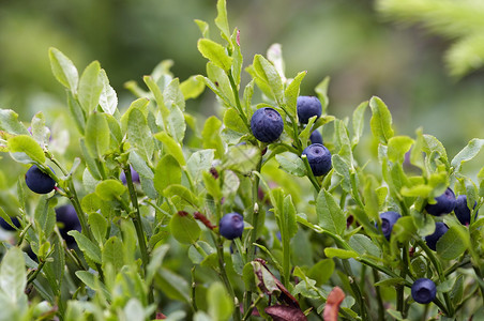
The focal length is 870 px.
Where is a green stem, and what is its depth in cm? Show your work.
Position in the image: (138, 227)
Edges: (126, 166), (152, 302)
Size in the image = √((152 - 126)² + (302 - 166)²) = 138 px
Actual size ≈ 2.9 cm
Distance = focal length · actual size / size in the image = 870 · 2.9 / 138 = 18.3 cm
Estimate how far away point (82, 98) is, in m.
0.174
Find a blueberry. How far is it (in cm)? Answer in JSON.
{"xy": [67, 222], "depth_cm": 22.6}
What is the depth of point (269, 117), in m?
0.181
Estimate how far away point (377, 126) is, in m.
0.190
